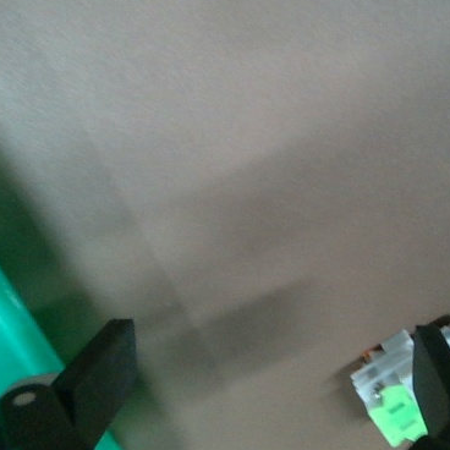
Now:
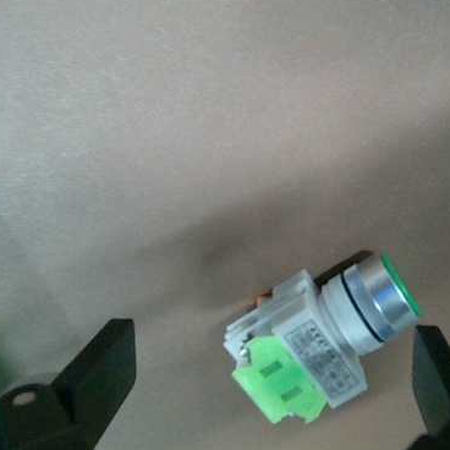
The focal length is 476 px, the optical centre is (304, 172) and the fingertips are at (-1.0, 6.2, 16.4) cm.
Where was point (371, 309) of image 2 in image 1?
out of view
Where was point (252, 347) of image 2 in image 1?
[385, 394]
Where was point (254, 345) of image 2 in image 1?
[387, 392]
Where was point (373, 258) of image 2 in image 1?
out of view
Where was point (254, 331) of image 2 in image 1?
[383, 381]
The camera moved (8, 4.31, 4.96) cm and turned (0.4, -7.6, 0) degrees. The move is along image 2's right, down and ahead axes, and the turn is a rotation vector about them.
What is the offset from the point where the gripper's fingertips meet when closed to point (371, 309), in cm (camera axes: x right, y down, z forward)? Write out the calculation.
Match in image 1: out of view, so can't triangulate
Estimated depth ≈ 15.2 cm
Right of the camera = (x - centre x) * depth / focal length = (371 - 304) * 15.2 / 476 = 2.1 cm
Down from the camera = (y - centre y) * depth / focal length = (309 - 172) * 15.2 / 476 = 4.4 cm
From the fingertips = (right, down, depth) - fingertips = (2.1, 4.4, 15.2) - (-1.0, 6.2, 16.4) = (3.1, -1.8, -1.2) cm
Between the fingers? no
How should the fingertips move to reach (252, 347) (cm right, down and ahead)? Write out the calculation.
Match in image 1: (385, 394)
Lens distortion: small
Corrected for the turn = (385, 394) rotated by (-0.4, 7.6, 0) degrees = (452, 405)
Shift in x = 452 - 252 = 200 px
Pixels from centre = 452 - 304 = 148 px
Depth = (focal length * move right - pixels from centre * move ahead) / shift = (476 * 8 - 148 * 4.96) / 200 = (3808 - 734.08) / 200 = 3073.92 / 200 = 15.4 cm
Right of the camera = (x - centre x) * depth / focal length = (252 - 304) * 15.4 / 476 = -1.7 cm
Down from the camera = (y - centre y) * depth / focal length = (347 - 172) * 15.4 / 476 = 5.7 cm
From the fingertips = (right, down, depth) - fingertips = (-1.7, 5.7, 15.4) - (-1.0, 6.2, 16.4) = (-0.7, -0.5, -1.0) cm
Between the fingers? yes
